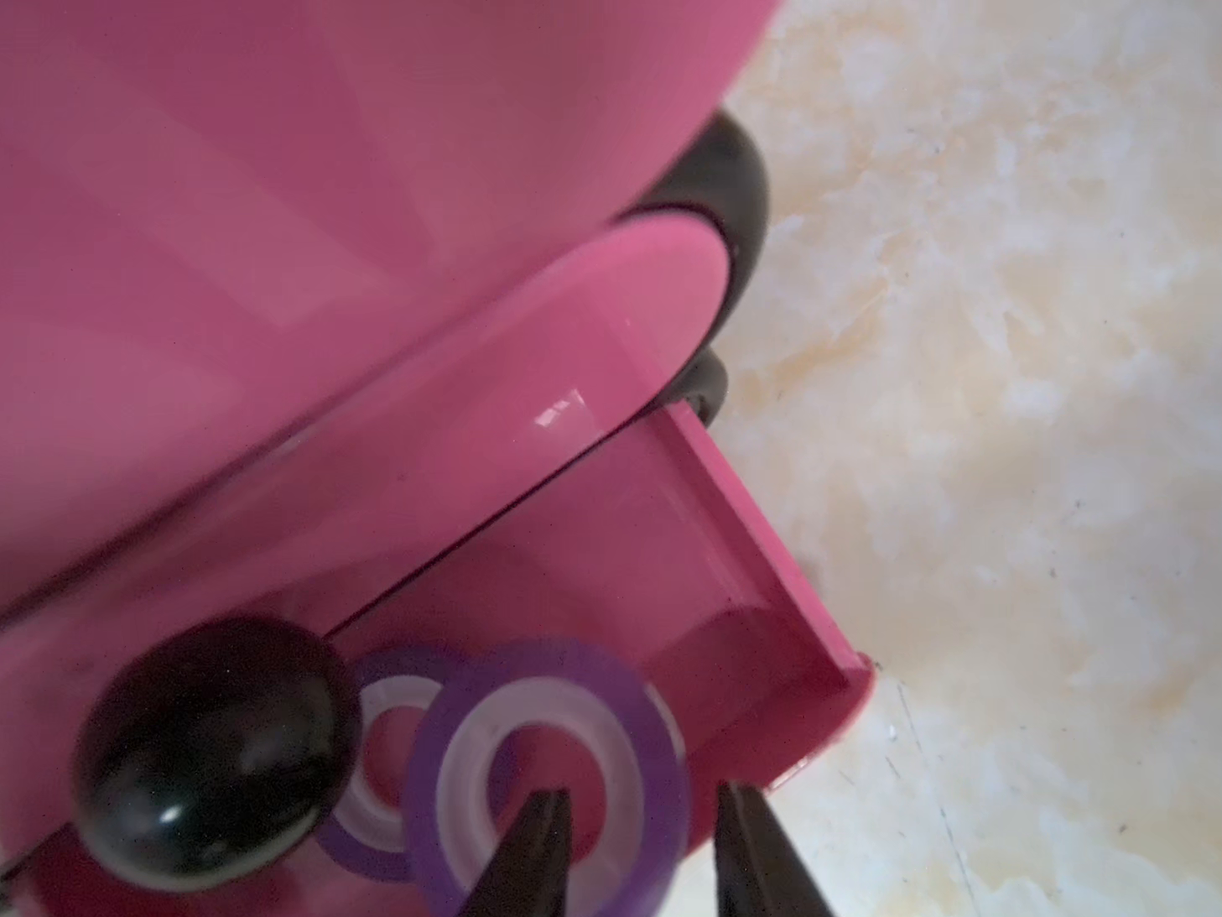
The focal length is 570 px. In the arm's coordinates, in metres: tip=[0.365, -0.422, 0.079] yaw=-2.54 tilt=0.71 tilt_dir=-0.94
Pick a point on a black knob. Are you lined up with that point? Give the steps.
Black knob: pixel (214, 763)
Where the gripper would land, going straight down: (637, 816)
Gap right in the image ≈ -0.043 m
Gap up in the image ≈ 0.015 m
Image right, in the arm's axes = (cos(yaw), sin(yaw)) = (cos(-2.54), sin(-2.54)) = (-0.824, -0.566)
Image up, in the arm's axes = (-sin(yaw), cos(yaw)) = (0.566, -0.824)
Move = gap right × image right + gap up × image up = -0.043 × (-0.824, -0.566) + 0.015 × (0.566, -0.824) = (0.044, 0.012) m
Target = tip + move = (0.365, -0.422) + (0.044, 0.012) = (0.409, -0.410) m
Distance to move = √(0.044² + 0.012²) = 0.046 m
Lined up (within 0.02 m)? 0.046 ≥ 0.02, so no
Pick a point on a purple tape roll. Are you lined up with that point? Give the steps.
Purple tape roll: pixel (404, 676)
Where the gripper would land, going straight down: (637, 816)
Gap right in the image ≈ -0.057 m
Gap up in the image ≈ 0.019 m
Image right, in the arm's axes = (cos(yaw), sin(yaw)) = (cos(-2.54), sin(-2.54)) = (-0.824, -0.566)
Image up, in the arm's axes = (-sin(yaw), cos(yaw)) = (0.566, -0.824)
Move = gap right × image right + gap up × image up = -0.057 × (-0.824, -0.566) + 0.019 × (0.566, -0.824) = (0.058, 0.017) m
Target = tip + move = (0.365, -0.422) + (0.058, 0.017) = (0.423, -0.405) m
Distance to move = √(0.058² + 0.017²) = 0.060 m
Lined up (within 0.02 m)? 0.060 ≥ 0.02, so no
